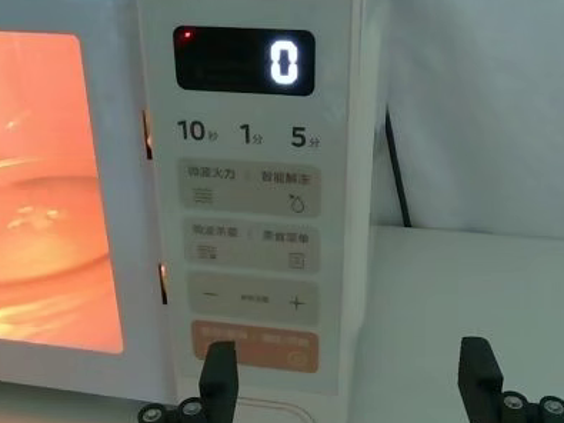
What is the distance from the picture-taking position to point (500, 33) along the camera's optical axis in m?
0.439

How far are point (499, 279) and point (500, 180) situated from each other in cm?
9.6

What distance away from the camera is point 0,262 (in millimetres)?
400

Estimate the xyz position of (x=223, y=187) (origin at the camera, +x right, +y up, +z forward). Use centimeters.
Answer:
(-2.3, 1.0, 22.7)

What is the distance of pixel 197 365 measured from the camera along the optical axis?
27.1 centimetres

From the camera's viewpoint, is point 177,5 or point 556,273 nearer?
point 177,5

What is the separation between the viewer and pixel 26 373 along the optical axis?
1.033ft

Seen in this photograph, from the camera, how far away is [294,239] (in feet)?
0.758

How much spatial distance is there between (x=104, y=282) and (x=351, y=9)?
0.857ft

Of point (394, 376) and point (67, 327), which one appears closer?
point (67, 327)

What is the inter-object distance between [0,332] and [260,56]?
0.769 feet

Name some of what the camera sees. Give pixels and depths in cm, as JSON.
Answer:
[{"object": "button", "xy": [267, 422], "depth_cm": 27.8}]

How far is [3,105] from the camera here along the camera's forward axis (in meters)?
0.555

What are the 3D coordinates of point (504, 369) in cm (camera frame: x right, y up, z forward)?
(14.7, -10.4, 36.9)

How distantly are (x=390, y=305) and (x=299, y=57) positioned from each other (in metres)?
0.276

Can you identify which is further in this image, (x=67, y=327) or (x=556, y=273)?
(x=556, y=273)

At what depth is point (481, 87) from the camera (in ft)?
1.524

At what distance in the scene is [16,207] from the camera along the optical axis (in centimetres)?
46.8
